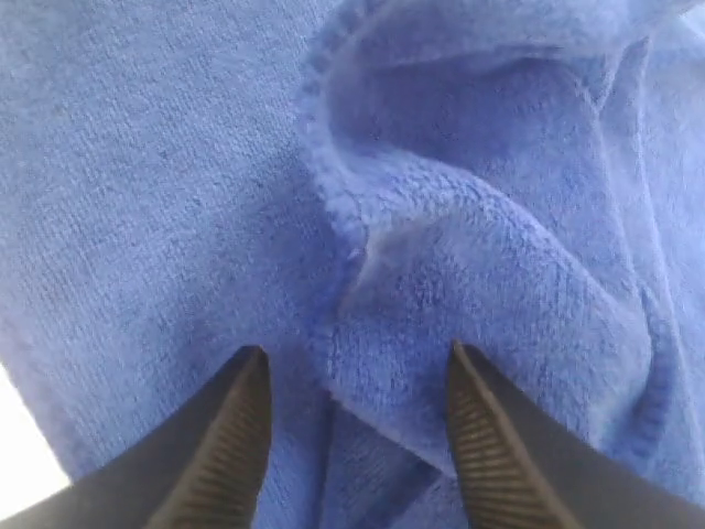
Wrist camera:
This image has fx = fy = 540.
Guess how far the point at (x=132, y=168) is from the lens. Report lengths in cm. 12.2 centimeters.
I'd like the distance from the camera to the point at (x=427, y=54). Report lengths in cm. 13.9 centimeters.
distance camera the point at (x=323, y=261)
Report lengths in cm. 13.9 centimeters.
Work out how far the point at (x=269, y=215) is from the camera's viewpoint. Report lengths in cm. 13.5 centimeters.
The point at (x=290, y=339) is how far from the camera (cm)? 13.5 centimeters.
